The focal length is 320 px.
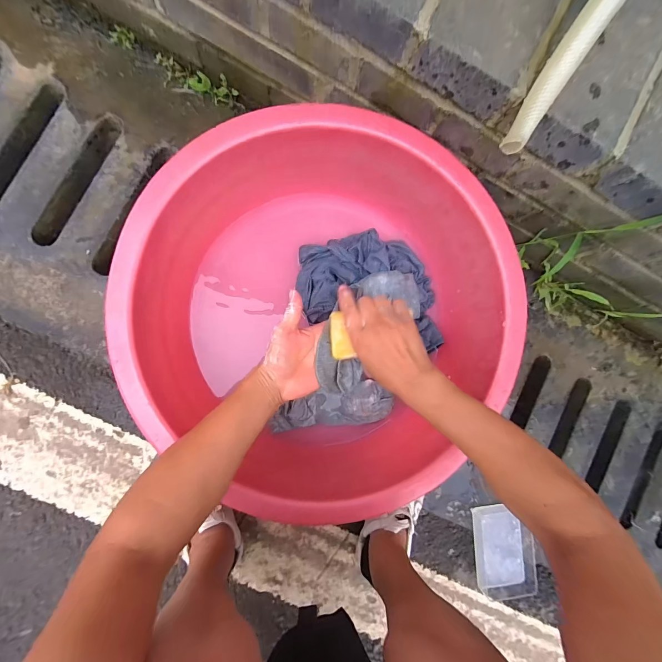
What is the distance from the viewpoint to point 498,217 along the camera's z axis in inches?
17.28

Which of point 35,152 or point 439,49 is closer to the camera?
point 439,49

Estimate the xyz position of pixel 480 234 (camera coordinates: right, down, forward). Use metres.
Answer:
(0.215, -0.140, 0.455)

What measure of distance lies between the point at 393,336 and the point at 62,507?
583 millimetres

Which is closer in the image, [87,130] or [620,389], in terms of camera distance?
[87,130]

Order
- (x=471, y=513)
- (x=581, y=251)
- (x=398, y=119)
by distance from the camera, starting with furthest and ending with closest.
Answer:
(x=471, y=513) → (x=581, y=251) → (x=398, y=119)

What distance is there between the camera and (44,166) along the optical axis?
512 mm

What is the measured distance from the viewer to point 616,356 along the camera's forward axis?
647 millimetres

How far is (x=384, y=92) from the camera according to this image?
39.6 centimetres

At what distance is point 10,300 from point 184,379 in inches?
12.76

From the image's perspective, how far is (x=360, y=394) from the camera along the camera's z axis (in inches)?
21.31

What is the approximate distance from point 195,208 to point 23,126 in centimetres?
36.6

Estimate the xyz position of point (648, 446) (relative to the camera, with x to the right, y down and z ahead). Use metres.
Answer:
(0.649, 0.236, 0.645)

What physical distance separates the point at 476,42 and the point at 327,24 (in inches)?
6.26

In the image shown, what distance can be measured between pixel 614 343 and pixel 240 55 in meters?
0.842

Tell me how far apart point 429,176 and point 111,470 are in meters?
0.669

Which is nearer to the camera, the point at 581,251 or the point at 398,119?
the point at 398,119

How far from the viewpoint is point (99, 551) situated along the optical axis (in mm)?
243

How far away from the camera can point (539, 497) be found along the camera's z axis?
290 mm

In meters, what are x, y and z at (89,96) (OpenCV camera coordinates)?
(-0.399, -0.388, 0.521)

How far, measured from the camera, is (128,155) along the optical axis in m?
0.529

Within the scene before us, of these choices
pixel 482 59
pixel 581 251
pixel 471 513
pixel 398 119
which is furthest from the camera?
pixel 471 513

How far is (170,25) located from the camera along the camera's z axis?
18.01 inches
